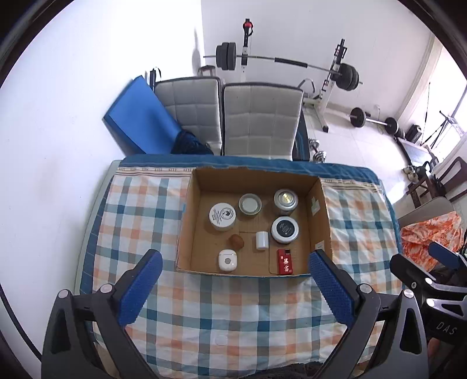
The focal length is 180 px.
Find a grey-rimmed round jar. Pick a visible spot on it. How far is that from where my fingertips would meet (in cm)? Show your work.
Where the fingertips would meet: at (233, 244), depth ≈ 13.1 cm
Grey-rimmed round jar: at (250, 204), depth ≈ 48.9 cm
Ahead = object depth − fingertip depth = 48.9 − 13.1 = 35.8 cm
Right of the fingertips ≈ 4.5 cm
Down from the fingertips ≈ -1.6 cm
Straight-line distance = √(ahead² + right² + down²) = √(35.8² + 4.5² + (-1.6)²) = 36.1 cm
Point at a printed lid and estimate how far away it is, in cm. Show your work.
Location: (222, 216)
Opposite edges: (210, 222), (234, 209)
Size in the image = √((234 − 210)² + (222 − 209)²) = 27 px
True size ≈ 6.8 cm
Depth = focal length × true size / size in the image = 180 × 6.8 / 27 = 45.3 cm
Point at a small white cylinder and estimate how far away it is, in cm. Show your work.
Location: (262, 240)
Opposite edges: (261, 231), (262, 250)
Size in the image = √((262 − 261)² + (250 − 231)²) = 19 px
True size ≈ 4.8 cm
Depth = focal length × true size / size in the image = 180 × 4.8 / 19 = 45.5 cm
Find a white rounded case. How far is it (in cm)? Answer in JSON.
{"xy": [228, 260], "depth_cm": 41.1}
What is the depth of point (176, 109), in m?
0.88
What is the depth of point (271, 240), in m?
0.46
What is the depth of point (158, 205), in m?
0.51
